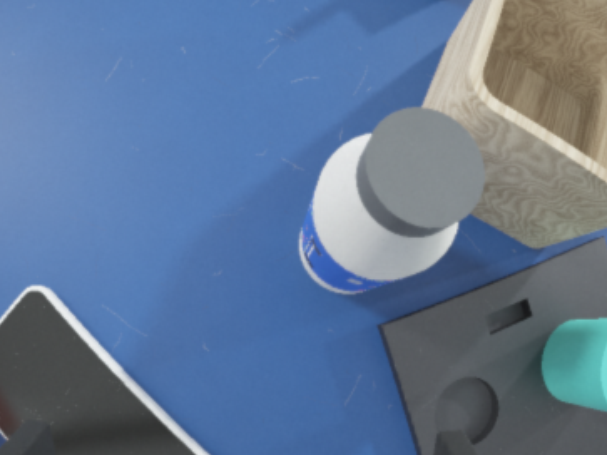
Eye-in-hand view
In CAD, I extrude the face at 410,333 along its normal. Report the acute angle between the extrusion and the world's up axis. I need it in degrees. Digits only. 0
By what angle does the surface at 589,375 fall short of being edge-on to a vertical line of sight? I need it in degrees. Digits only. 0
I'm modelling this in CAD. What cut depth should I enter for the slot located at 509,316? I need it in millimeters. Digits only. 8
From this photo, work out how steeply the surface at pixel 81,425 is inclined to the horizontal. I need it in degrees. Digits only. 0
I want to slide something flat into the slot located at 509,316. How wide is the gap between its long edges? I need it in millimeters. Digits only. 10
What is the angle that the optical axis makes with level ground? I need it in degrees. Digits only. 78
